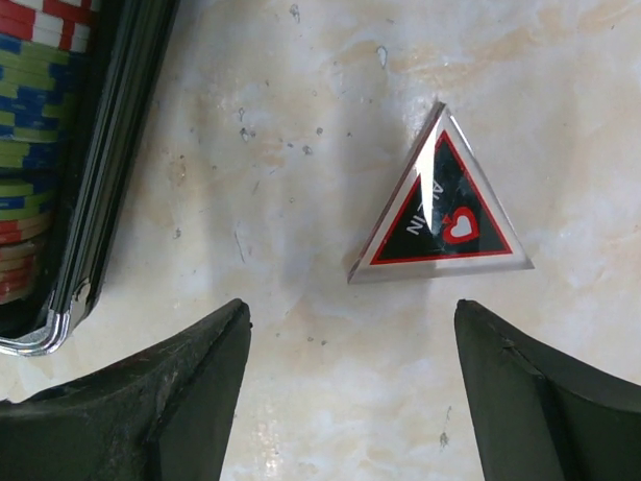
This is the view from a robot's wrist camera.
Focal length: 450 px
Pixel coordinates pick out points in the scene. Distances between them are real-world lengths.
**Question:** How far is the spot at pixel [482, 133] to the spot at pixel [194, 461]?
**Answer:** About 13.2 cm.

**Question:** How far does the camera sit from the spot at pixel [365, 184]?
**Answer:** About 16.0 cm.

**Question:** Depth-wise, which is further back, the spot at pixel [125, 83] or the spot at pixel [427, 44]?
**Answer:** The spot at pixel [427, 44].

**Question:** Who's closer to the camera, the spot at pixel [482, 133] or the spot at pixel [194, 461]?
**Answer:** The spot at pixel [194, 461].

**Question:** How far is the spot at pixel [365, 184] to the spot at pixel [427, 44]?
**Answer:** About 5.0 cm.

